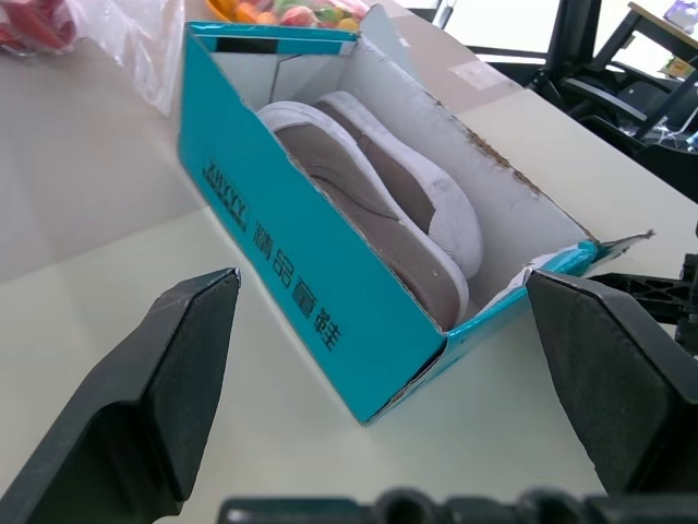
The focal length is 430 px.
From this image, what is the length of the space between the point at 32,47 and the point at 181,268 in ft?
0.728

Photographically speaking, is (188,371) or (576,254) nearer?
(188,371)

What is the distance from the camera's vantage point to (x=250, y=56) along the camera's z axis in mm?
282

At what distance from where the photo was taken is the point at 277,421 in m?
0.199

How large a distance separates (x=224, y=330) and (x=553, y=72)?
50.40 inches

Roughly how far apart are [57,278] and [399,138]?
0.229 meters

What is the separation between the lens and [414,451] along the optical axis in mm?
210

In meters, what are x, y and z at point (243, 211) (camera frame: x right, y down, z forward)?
(-0.059, -0.030, 0.244)

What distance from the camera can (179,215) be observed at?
10.52 inches

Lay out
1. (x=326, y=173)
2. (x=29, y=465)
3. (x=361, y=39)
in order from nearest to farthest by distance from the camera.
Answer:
(x=29, y=465) → (x=326, y=173) → (x=361, y=39)

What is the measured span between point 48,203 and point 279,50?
0.569ft

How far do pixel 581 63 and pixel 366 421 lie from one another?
128.2 cm

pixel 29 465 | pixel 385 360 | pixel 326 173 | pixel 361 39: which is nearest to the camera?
pixel 29 465

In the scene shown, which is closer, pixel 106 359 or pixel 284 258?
pixel 106 359

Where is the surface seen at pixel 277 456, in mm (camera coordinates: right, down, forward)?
(-30, 84, 188)

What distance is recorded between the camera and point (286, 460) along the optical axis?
188mm

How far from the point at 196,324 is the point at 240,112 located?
0.559ft

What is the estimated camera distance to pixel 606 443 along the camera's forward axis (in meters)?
0.073

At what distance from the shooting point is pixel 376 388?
0.196m

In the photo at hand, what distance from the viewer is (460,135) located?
0.916ft

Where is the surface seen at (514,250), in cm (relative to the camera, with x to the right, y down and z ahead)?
(10.5, -0.9, 27.0)

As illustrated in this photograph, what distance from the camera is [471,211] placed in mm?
257

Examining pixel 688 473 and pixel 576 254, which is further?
pixel 576 254
